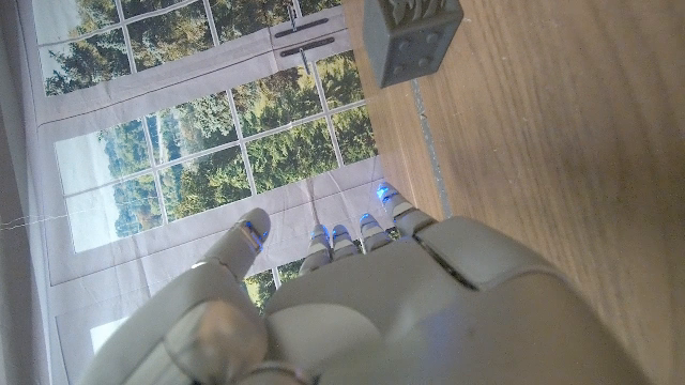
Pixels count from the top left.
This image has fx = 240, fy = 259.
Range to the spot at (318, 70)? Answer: 528mm
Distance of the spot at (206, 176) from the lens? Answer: 512mm
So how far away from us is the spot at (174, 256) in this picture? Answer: 497mm
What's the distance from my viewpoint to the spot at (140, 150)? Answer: 517mm
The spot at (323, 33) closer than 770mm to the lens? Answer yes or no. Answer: yes
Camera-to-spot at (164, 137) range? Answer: 518mm
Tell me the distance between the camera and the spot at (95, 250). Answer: 496mm
